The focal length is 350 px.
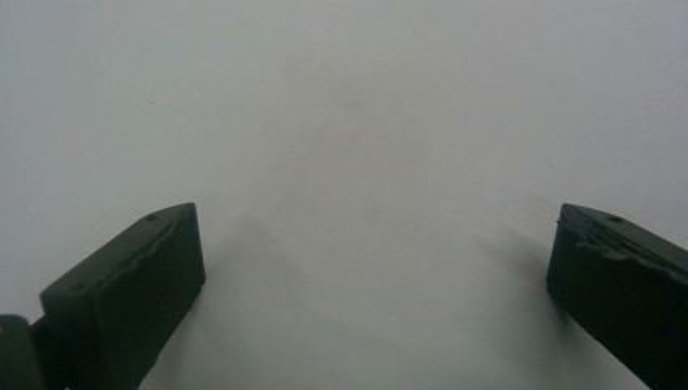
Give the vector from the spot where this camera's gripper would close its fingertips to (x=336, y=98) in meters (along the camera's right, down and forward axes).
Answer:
(-0.011, -0.043, 0.012)

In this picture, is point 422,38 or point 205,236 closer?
point 205,236

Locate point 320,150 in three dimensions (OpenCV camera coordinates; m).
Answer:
(-0.007, -0.015, 0.115)

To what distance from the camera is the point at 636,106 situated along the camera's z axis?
0.12 metres

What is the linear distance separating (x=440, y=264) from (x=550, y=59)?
0.10 m

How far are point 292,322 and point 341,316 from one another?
1.3 centimetres

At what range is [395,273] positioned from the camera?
0.10m

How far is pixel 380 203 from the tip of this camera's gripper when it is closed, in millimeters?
9

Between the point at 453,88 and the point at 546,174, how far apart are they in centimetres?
4.3

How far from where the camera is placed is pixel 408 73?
0.13 m

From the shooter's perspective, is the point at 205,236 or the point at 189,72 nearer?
the point at 205,236

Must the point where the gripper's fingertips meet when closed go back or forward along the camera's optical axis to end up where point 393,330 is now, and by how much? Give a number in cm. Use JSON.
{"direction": "back", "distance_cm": 2.2}

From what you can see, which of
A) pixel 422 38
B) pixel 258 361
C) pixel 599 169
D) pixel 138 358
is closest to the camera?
pixel 138 358

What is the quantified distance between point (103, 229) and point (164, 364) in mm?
44

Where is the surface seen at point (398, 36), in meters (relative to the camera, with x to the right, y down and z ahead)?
(0.022, -0.063, 0.139)

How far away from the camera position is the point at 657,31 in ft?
0.46

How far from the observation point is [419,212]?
0.345 ft

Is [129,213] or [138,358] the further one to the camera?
[129,213]

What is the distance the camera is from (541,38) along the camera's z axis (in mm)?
139

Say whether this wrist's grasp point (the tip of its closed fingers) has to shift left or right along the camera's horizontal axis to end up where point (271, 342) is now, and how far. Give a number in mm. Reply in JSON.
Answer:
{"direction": "left", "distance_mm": 27}

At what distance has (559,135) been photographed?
0.386 feet

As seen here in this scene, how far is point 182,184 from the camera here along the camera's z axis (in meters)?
0.11

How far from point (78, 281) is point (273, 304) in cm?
4.9

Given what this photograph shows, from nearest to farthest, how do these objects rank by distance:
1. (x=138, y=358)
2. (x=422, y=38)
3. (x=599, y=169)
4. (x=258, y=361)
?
(x=138, y=358), (x=258, y=361), (x=599, y=169), (x=422, y=38)

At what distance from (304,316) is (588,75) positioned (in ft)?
0.43

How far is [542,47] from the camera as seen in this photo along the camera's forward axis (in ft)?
0.45

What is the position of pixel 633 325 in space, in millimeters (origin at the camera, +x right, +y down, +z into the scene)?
(53, 24, 64)
